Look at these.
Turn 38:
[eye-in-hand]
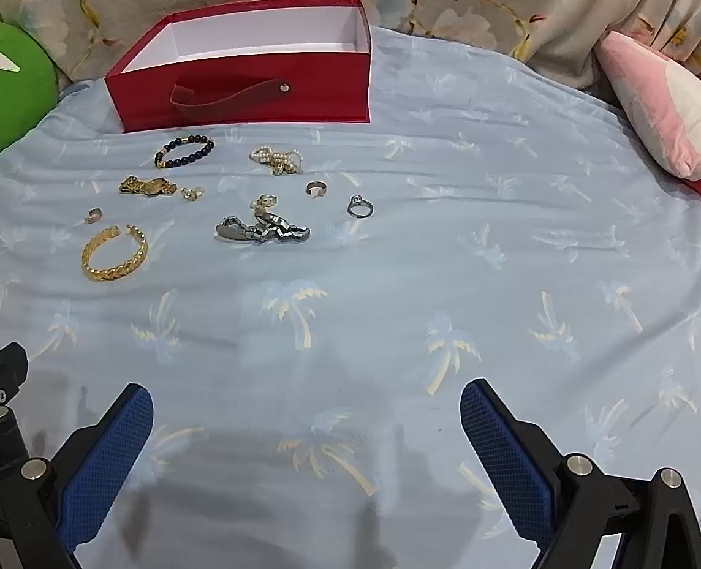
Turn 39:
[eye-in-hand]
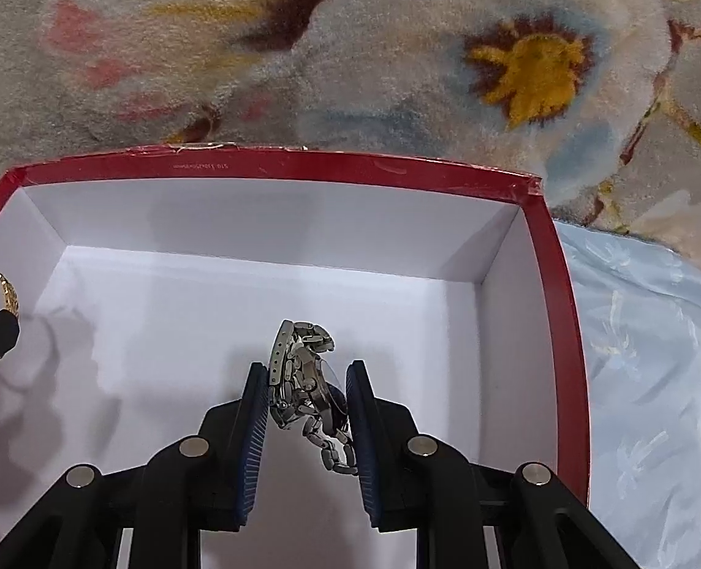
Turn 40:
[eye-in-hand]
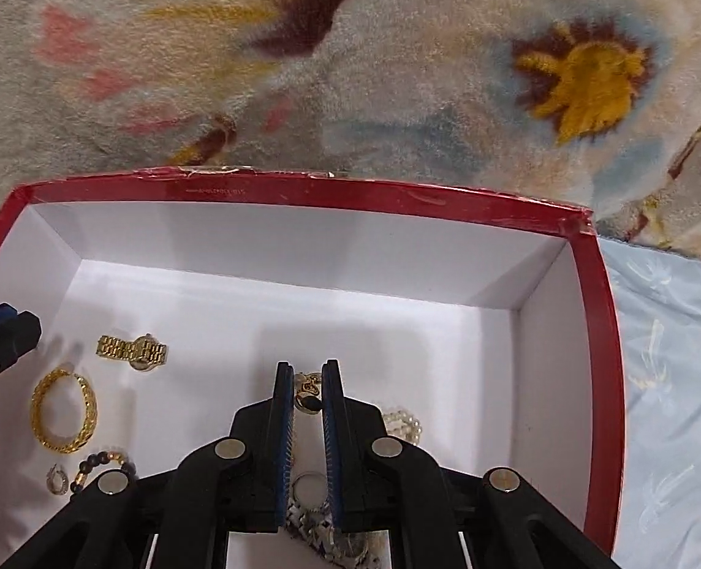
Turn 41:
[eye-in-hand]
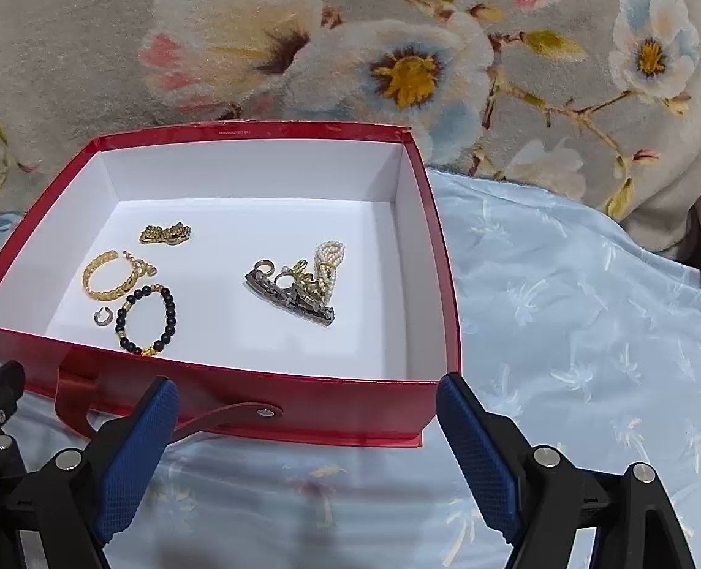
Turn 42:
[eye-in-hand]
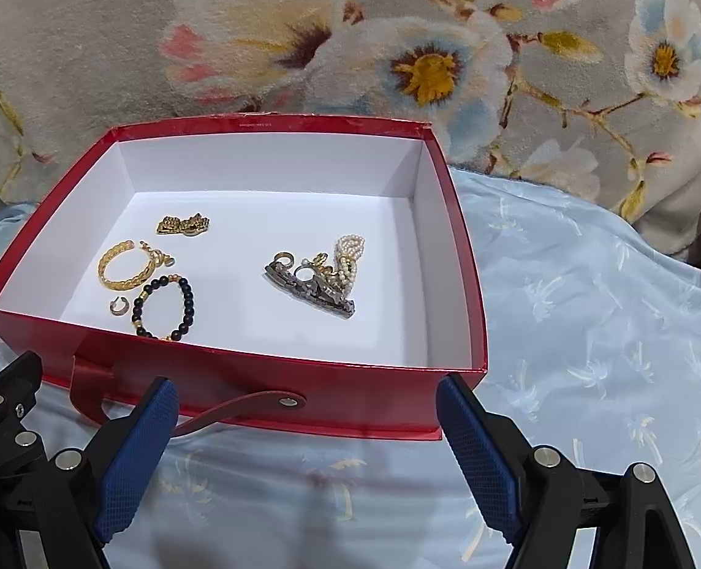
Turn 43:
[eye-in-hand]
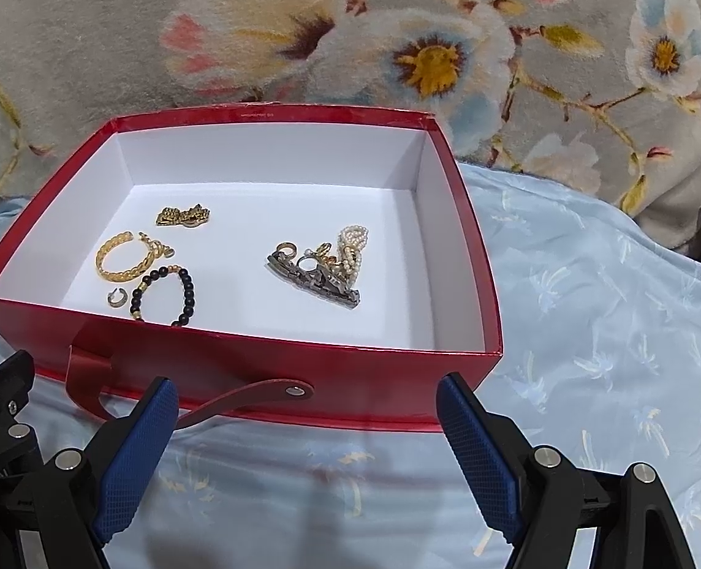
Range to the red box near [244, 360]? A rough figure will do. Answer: 17cm
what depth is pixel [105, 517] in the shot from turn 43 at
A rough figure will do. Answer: 5cm
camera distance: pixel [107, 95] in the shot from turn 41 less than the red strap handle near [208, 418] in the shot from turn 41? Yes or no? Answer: No
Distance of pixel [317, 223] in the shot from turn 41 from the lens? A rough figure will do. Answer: 37cm
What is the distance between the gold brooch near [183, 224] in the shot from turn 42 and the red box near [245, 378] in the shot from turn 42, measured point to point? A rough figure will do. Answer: 22cm
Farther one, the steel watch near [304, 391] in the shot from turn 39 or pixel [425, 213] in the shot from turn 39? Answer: Pixel [425, 213] in the shot from turn 39
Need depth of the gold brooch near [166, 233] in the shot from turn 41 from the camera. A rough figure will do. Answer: 34cm
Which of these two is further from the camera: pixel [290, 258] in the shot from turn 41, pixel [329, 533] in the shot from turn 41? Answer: Pixel [290, 258] in the shot from turn 41
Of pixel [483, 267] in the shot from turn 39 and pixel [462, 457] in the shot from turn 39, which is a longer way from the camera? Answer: Pixel [483, 267] in the shot from turn 39
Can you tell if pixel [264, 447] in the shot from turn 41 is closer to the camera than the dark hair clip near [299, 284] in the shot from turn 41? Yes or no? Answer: Yes
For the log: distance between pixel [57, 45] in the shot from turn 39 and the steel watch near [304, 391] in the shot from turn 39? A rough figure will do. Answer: 22cm
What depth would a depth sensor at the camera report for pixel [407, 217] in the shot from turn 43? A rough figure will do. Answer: 36cm
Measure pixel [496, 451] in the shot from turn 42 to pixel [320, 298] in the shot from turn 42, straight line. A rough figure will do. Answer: 23cm
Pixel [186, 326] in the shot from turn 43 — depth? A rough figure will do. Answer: 26cm
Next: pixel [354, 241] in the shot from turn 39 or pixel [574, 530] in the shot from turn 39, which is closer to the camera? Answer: Pixel [574, 530] in the shot from turn 39
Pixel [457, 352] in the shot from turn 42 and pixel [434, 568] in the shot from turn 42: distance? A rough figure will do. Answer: 13cm
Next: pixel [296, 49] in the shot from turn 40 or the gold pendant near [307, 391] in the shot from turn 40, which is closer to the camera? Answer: Pixel [296, 49] in the shot from turn 40
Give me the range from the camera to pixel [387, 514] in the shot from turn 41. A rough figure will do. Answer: 20cm
